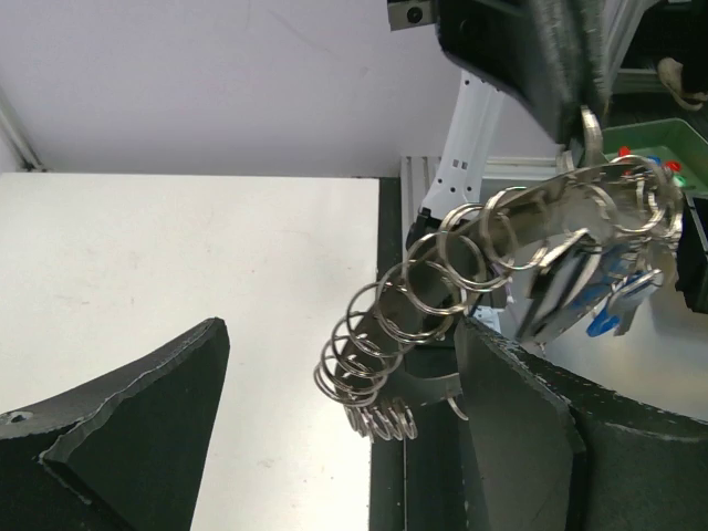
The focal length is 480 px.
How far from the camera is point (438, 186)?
0.576 m

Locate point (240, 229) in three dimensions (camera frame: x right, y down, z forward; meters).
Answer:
(-0.179, -0.056, 0.755)

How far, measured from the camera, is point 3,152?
860 millimetres

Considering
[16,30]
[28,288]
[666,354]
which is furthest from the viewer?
[16,30]

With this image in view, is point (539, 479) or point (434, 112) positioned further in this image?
point (434, 112)

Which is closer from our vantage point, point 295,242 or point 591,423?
point 591,423

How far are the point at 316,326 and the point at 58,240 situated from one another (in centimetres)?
44.7

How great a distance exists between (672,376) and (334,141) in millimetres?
614

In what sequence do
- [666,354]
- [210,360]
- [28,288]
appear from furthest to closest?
[28,288], [666,354], [210,360]

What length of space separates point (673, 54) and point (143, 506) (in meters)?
2.719

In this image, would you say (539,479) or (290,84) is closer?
(539,479)

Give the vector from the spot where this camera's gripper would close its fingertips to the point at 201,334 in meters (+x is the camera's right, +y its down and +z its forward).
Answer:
(-0.037, -0.002, -0.023)

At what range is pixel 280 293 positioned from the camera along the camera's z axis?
0.671 meters

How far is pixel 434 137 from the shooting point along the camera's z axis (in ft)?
2.738

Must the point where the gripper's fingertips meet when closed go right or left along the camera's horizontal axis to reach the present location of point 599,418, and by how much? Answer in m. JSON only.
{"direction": "right", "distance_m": 0.041}

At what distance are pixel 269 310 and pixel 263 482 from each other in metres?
0.227

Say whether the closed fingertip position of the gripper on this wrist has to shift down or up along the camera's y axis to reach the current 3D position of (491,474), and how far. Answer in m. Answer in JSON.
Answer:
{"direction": "down", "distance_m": 0.031}

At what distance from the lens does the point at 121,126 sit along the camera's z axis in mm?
850

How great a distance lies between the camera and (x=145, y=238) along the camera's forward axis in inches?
29.35

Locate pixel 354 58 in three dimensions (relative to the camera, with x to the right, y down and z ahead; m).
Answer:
(0.000, -0.319, 0.739)

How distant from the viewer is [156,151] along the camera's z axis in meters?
0.886

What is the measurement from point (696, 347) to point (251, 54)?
0.752 metres

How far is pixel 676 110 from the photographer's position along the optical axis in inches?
89.78

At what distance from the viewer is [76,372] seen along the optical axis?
59.1 centimetres

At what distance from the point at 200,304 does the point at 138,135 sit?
1.304ft

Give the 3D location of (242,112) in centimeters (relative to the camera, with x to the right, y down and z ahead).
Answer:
(-19.0, -26.1, 81.6)

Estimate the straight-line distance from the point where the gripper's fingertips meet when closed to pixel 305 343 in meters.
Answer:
0.478
